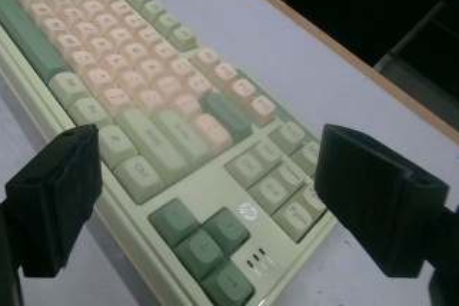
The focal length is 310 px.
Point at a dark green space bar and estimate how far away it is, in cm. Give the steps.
Position in the image: (45, 59)
Edges: (8, 32), (27, 17)
Size in the image = sqrt((27 - 8)^2 + (32 - 17)^2) = 24 px
Physical size: about 1.6 cm
Distance = focal length * physical size / size in the image = 310 * 1.6 / 24 = 20.7 cm
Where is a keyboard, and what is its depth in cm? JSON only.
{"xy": [215, 216], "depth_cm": 16.1}
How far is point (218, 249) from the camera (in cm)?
14.3
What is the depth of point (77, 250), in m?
0.151
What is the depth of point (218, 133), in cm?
19.0
